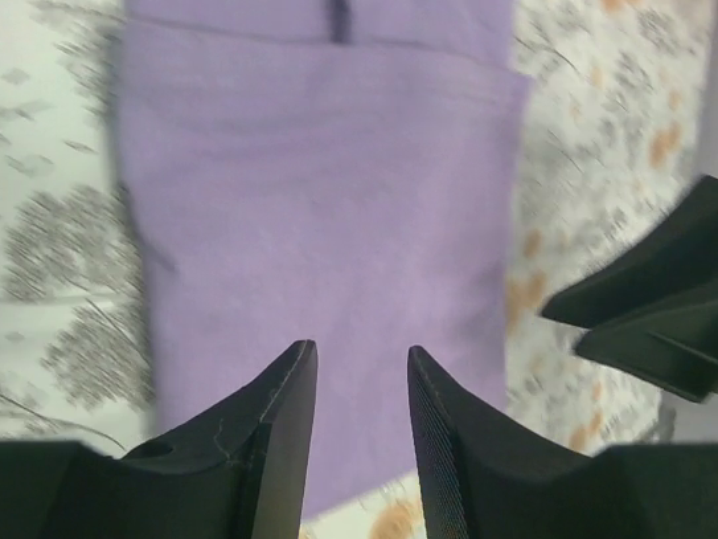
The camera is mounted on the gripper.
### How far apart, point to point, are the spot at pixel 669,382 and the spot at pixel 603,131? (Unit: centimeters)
roughly 25.0 cm

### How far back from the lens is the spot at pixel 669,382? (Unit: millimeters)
roughly 262 mm

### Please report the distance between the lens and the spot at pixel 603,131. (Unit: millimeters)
roughly 437 mm

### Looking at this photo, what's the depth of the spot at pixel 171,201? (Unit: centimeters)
roughly 20.5 cm

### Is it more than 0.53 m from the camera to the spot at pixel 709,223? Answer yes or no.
no

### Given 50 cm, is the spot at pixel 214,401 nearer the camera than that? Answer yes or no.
yes

